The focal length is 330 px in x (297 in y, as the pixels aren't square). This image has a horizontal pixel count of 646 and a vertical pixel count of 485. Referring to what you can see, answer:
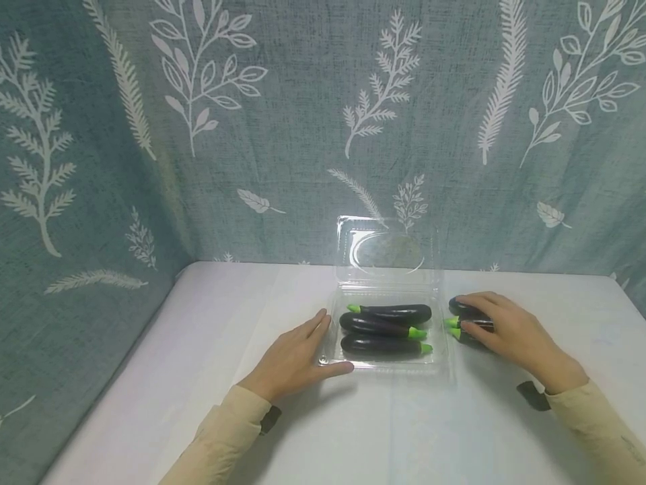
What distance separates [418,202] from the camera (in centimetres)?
66.8

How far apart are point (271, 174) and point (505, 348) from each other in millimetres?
542

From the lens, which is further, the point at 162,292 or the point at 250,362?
the point at 162,292

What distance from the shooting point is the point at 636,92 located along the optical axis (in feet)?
1.550

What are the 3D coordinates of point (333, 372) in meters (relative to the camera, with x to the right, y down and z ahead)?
(0.017, 0.218, 0.500)

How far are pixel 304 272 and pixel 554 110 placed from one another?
1.989ft

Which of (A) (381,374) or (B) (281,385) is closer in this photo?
(B) (281,385)

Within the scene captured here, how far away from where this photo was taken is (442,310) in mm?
623

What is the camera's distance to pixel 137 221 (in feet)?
1.983

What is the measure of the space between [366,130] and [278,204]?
255 millimetres

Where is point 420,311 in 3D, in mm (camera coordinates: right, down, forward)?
(189, 149, 611)

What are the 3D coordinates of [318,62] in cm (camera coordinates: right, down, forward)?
(-0.5, -33.1, 54.9)

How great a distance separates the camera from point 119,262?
0.575 meters

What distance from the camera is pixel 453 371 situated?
0.532 m

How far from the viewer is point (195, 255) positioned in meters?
0.821

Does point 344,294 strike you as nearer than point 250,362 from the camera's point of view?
No

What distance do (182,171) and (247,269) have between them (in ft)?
0.863

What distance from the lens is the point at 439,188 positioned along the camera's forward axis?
0.637 metres

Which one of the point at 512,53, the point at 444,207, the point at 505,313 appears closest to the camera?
the point at 505,313

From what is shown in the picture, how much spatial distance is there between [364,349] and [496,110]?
0.524 metres

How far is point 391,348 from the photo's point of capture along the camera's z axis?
57.7 centimetres

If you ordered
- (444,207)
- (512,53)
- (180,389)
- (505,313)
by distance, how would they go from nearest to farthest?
1. (505,313)
2. (512,53)
3. (180,389)
4. (444,207)

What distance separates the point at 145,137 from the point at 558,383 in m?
0.756
